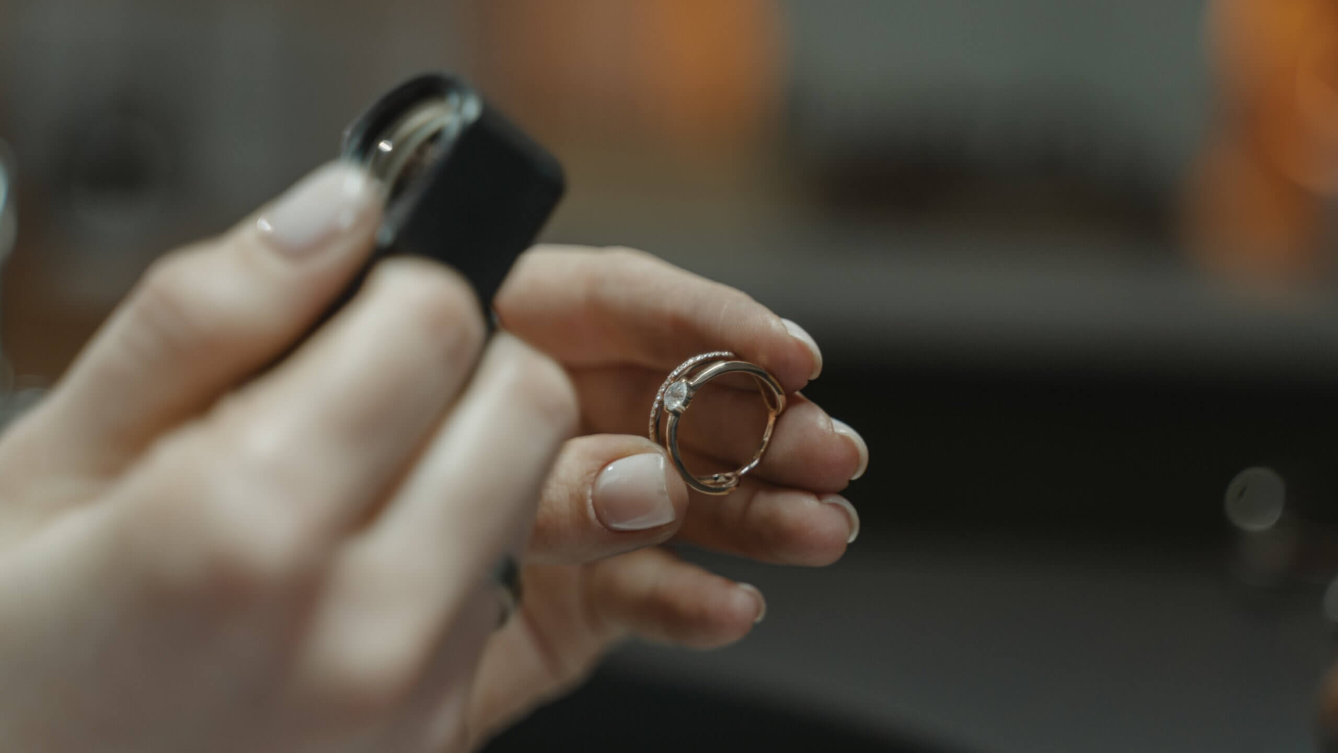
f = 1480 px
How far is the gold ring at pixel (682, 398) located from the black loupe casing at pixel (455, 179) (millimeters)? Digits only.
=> 66
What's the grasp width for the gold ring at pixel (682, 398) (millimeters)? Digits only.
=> 19
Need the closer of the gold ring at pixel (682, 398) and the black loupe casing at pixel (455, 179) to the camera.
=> black loupe casing
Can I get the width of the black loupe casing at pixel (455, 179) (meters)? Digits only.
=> 0.026
